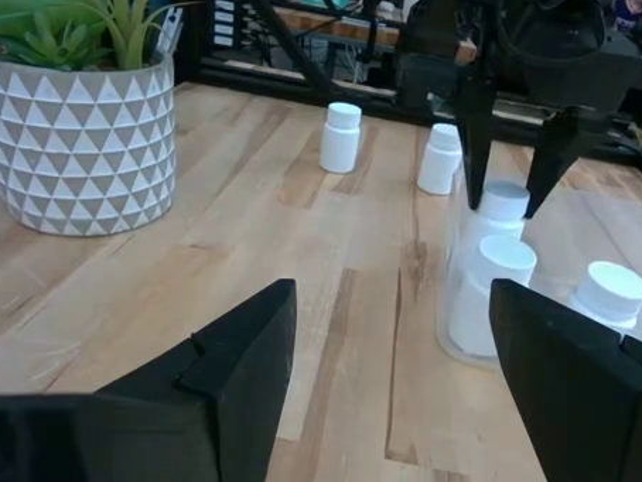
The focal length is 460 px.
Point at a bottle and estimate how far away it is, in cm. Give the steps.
Pixel: (340, 143)
Edges: (335, 173), (345, 103)
Size in pixels = sqrt((345 - 335)^2 + (173 - 103)^2) = 71 px
Real size: about 8.0 cm
Distance from the camera = focal length * real size / size in pixels = 460 * 8.0 / 71 = 51.8 cm
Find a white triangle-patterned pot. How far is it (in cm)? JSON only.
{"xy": [78, 126], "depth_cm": 30.3}
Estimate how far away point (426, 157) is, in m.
0.51
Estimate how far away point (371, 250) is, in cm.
39.9
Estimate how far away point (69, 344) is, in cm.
26.1
